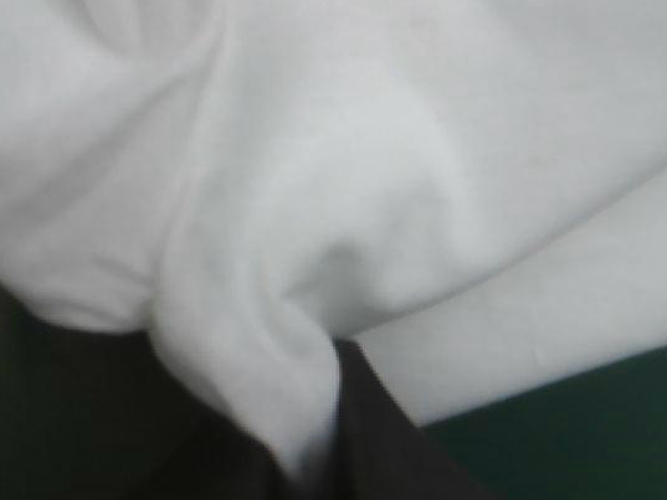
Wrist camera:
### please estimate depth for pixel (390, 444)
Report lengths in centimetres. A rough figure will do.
8 cm

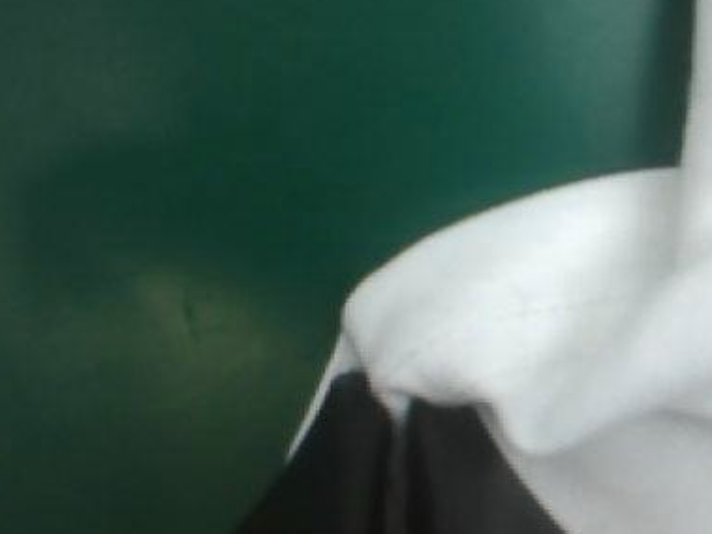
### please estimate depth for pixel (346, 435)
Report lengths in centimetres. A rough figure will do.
10 cm

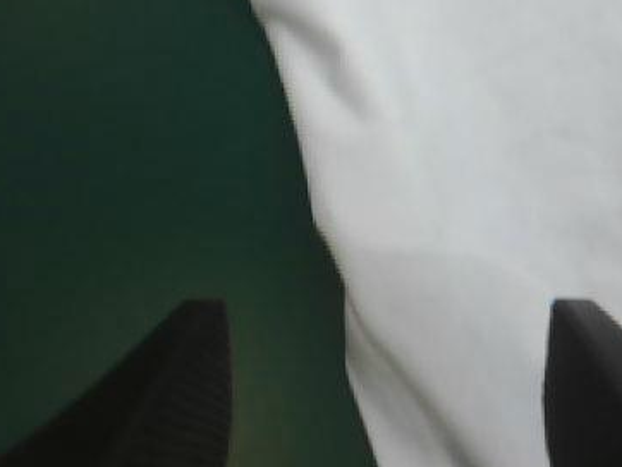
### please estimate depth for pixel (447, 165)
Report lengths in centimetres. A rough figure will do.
30 cm

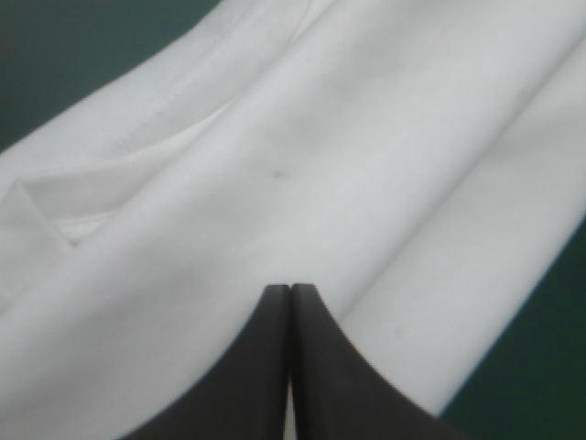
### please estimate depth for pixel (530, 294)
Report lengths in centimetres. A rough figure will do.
18 cm

